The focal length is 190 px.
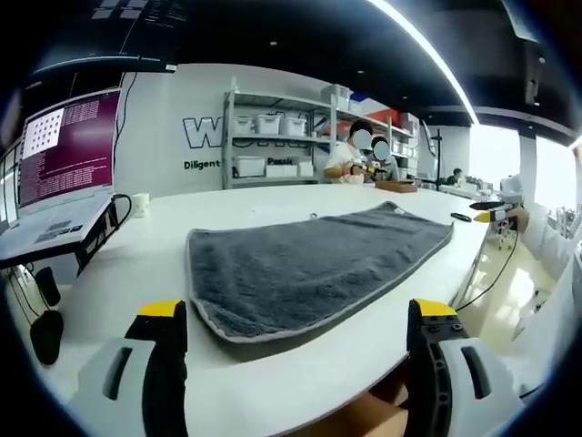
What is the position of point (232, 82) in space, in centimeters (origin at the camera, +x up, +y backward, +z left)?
(162.0, -180.7, 74.5)

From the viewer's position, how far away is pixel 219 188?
2718 mm

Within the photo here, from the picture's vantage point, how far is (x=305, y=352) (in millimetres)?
155

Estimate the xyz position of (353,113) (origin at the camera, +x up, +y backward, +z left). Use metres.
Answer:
(1.772, -2.828, -0.997)

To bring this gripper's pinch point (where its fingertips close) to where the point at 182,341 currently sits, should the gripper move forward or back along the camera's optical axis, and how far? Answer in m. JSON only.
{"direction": "back", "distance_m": 0.052}

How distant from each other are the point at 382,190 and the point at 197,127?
8.249ft

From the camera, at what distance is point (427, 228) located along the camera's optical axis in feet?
1.604

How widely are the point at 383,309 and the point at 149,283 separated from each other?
1.140 ft

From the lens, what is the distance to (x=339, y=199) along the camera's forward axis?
89.7 centimetres

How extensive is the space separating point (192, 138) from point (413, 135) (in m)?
4.902

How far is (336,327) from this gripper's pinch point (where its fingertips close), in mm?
109

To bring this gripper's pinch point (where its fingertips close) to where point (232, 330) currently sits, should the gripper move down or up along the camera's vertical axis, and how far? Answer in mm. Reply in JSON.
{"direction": "down", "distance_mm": 50}

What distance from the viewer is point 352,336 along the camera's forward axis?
17.3 cm

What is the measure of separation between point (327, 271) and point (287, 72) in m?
3.521

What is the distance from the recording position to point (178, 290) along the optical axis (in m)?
0.229

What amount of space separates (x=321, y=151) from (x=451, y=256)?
10.773ft

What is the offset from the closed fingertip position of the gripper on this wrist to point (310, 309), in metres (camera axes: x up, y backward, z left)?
(-0.055, -0.082, -0.021)

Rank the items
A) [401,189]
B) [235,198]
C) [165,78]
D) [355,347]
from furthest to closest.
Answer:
[165,78], [401,189], [235,198], [355,347]

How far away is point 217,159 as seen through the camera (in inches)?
101.69

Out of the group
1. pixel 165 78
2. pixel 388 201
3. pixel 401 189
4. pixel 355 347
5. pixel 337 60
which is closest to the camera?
pixel 355 347

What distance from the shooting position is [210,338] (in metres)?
0.162

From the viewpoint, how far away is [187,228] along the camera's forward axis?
471 mm

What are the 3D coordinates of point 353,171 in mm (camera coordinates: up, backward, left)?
(405, -1608, -515)

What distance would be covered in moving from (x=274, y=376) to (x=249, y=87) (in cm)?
327.0

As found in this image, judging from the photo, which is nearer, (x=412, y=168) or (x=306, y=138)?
(x=306, y=138)

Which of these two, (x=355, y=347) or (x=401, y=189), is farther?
(x=401, y=189)

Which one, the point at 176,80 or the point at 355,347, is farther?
the point at 176,80
